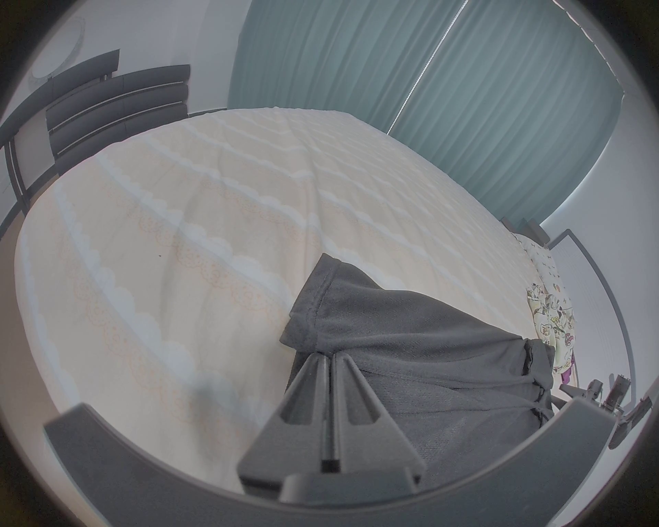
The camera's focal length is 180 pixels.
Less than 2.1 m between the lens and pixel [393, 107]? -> Yes.
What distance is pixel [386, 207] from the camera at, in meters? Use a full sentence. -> From where the picture was taken, pixel [386, 207] is about 0.269 m away.
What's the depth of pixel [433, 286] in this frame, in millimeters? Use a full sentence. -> The z-distance from the camera to pixel [433, 286] is 202 mm.
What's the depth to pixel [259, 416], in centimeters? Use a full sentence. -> Looking through the camera, pixel [259, 416] is about 7.7 cm away.
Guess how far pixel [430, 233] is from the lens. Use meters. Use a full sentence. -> The camera is separated from pixel [430, 233] by 0.280 m.
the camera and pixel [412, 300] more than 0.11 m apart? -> Yes.
